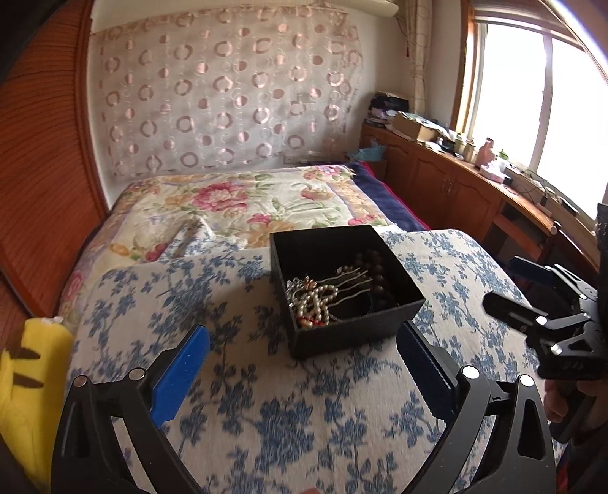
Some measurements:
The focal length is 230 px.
depth of the spot at pixel <122, 174>
In cm, please.
=> 150.6 centimeters
does the camera sit more than 50 centimeters from the spot at pixel <178, 317>
Write 1 for yes and 0 for no.
=> 0
depth check: the spot at pixel <478, 161> vs the spot at pixel <390, 296>, which is farther
=> the spot at pixel <478, 161>
Of the two, the spot at pixel <191, 304> and the spot at pixel <220, 395>, which is closest to the camera?
=> the spot at pixel <220, 395>
Depth to the spot at pixel <230, 74>, please. In cm, please.
=> 133.8 centimeters
